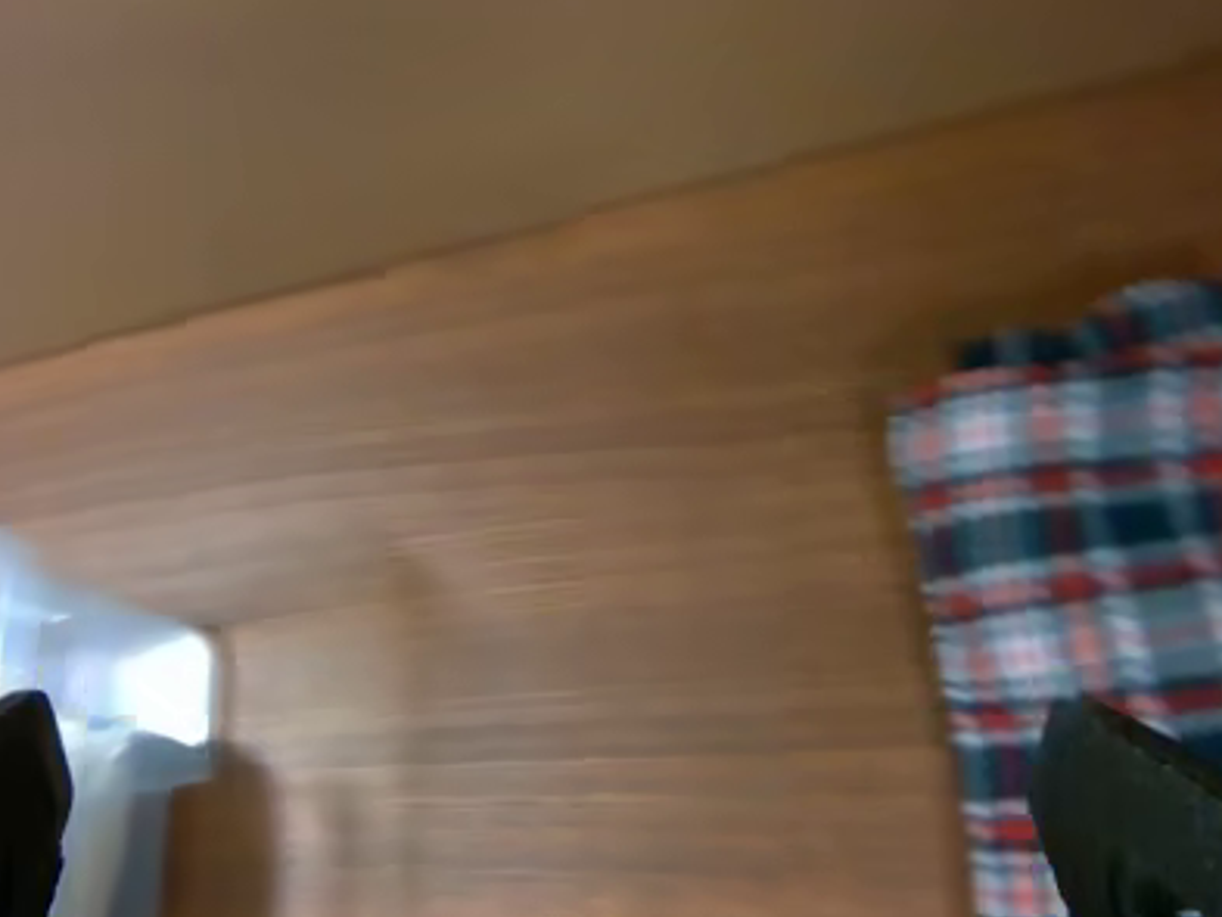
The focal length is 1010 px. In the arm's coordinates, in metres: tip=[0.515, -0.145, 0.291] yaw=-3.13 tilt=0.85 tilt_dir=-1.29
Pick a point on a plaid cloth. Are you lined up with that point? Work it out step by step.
Plaid cloth: at (1208, 567)
Where the gripper would land if it went straight down: (821, 768)
Error right in the picture ≈ 0.124 m
Error up in the picture ≈ 0.057 m
Picture right, in the arm's axes = (cos(yaw), sin(yaw)) = (cos(-3.13), sin(-3.13)) = (-1.000, -0.012)
Picture up, in the arm's axes = (-sin(yaw), cos(yaw)) = (0.012, -1.000)
Move = error right · picture right + error up · picture up = 0.124 · (-1.000, -0.012) + 0.057 · (0.012, -1.000) = (-0.123, -0.058) m
Target = tip + move = (0.515, -0.145) + (-0.123, -0.058) = (0.392, -0.203) m
Length of the move = √((-0.123)² + (-0.058)²) = 0.136 m
Lined up (within 0.02 m)? 0.136 ≥ 0.02, so no
